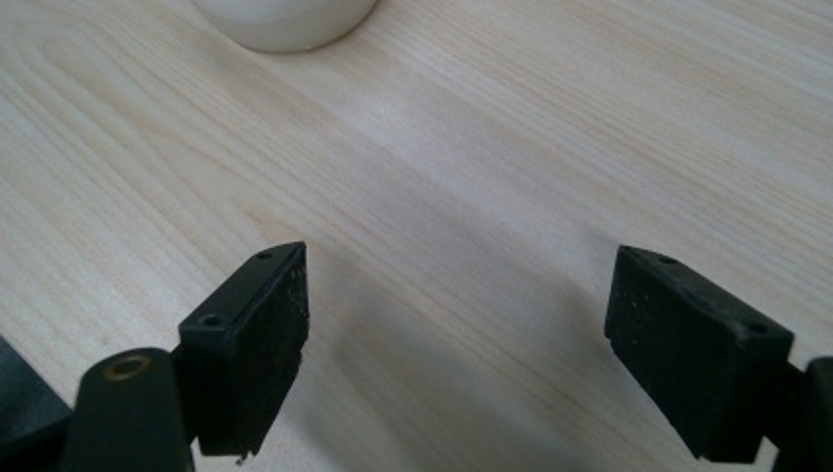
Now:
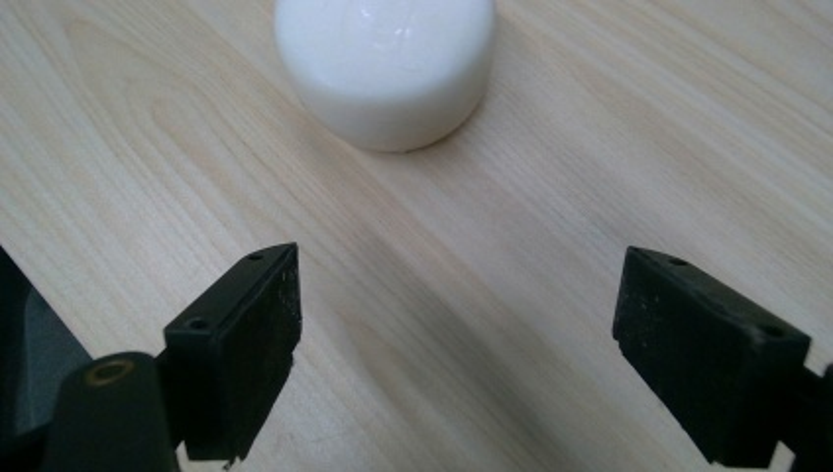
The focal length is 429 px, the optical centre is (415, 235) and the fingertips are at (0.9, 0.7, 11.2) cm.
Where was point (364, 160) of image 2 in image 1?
[268, 64]
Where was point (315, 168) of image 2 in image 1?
[219, 80]
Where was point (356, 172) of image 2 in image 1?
[264, 78]
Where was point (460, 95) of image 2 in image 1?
out of view
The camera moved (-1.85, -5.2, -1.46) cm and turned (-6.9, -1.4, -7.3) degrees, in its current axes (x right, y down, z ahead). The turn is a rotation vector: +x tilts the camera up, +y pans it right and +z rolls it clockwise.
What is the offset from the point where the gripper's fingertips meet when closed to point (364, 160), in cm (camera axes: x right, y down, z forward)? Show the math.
Match in image 1: (268, 64)
Lens distortion: small
With the camera's turn undone = (268, 64) rotated by (6.9, 1.4, 7.3) degrees = (299, -16)
Disparity in y = -16 − 160 = -176 px
Pixels from centre = -16 − 235 = -251 px
Depth = (focal length × move down − pixels from centre × move ahead) / disparity = (429 × (-5.2) − (-251) × (-1.46)) / (-176) = (-2230.8 − 366.46) / (-176) = -2597.26 / (-176) = 14.8 cm
Right of the camera = (x − centre x) × depth / focal length = (364 − 415) × 14.8 / 429 = -1.8 cm
Down from the camera = (y − centre y) × depth / focal length = (160 − 235) × 14.8 / 429 = -2.6 cm
Offset = (right, down, depth) − fingertips = (-1.8, -2.6, 14.8) − (0.9, 0.7, 11.2) = (-2.7, -3.3, 3.6) cm
Is that point where the fingertips would close? no
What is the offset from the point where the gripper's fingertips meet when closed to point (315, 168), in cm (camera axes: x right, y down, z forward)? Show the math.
Match in image 1: (219, 80)
Lens distortion: small
With the camera's turn undone = (219, 80) rotated by (6.9, 1.4, 7.3) degrees = (246, -4)
Disparity in y = -4 − 168 = -172 px
Pixels from centre = -4 − 235 = -239 px
Depth = (focal length × move down − pixels from centre × move ahead) / disparity = (429 × (-5.2) − (-239) × (-1.46)) / (-172) = (-2230.8 − 348.94) / (-172) = -2579.74 / (-172) = 15.0 cm
Right of the camera = (x − centre x) × depth / focal length = (315 − 415) × 15.0 / 429 = -3.5 cm
Down from the camera = (y − centre y) × depth / focal length = (168 − 235) × 15.0 / 429 = -2.3 cm
Offset = (right, down, depth) − fingertips = (-3.5, -2.3, 15.0) − (0.9, 0.7, 11.2) = (-4.4, -3.0, 3.8) cm
Is that point where the fingertips would close? no
